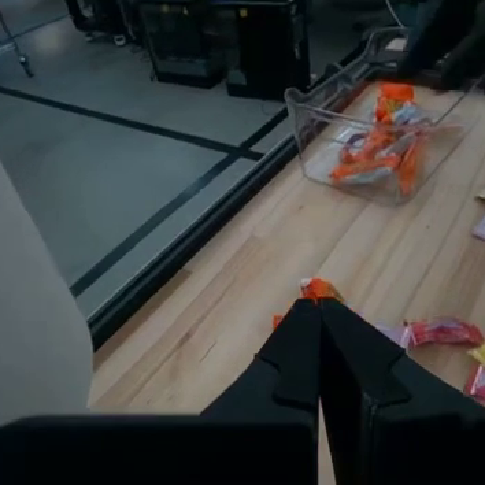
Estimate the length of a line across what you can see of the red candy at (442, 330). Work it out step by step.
Real size ~ 5.5 cm
Edge pixels: (411, 331), (478, 330)
Apparent size = sqrt((478 - 411)**2 + (331 - 330)**2) = 67 px
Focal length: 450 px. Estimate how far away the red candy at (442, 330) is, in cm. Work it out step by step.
Distance from the camera = focal length * real size / apparent size = 450 * 5.5 / 67 = 36.9 cm
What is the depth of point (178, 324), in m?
0.418
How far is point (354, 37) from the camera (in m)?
2.965
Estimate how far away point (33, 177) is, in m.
2.323
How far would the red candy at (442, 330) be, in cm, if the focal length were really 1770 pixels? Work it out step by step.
Distance from the camera = focal length * real size / apparent size = 1770 * 5.5 / 67 = 145.3 cm
